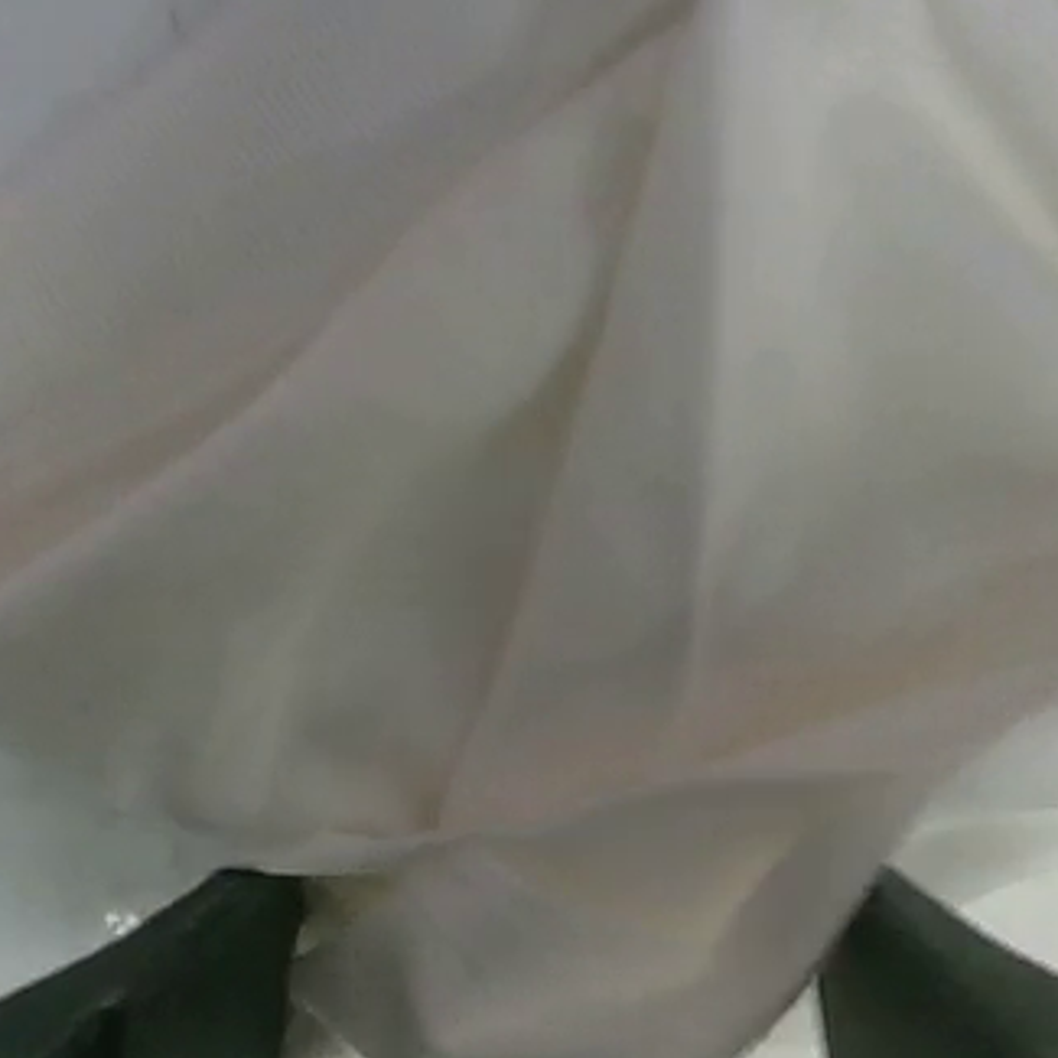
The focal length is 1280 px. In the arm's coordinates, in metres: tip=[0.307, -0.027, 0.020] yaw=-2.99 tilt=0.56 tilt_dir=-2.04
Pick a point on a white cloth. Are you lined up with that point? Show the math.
White cloth: pixel (607, 437)
Spot straight below the gripper: (541, 877)
Gap right in the picture: about 0.007 m
Gap up in the picture: about 0.052 m
Picture right, in the arm's axes = (cos(yaw), sin(yaw)) = (cos(-2.99), sin(-2.99)) = (-0.989, -0.151)
Picture up, in the arm's axes = (-sin(yaw), cos(yaw)) = (0.151, -0.989)
Move = gap right * picture right + gap up * picture up = 0.007 * (-0.989, -0.151) + 0.052 * (0.151, -0.989) = (0.001, -0.052) m
New position = tip + move = (0.307, -0.027) + (0.001, -0.052) = (0.308, -0.079) m
Distance to move = sqrt(0.001^2 + (-0.052)^2) = 0.052 m
Lined up (within 0.02 m)? 0.052 >= 0.02, so no
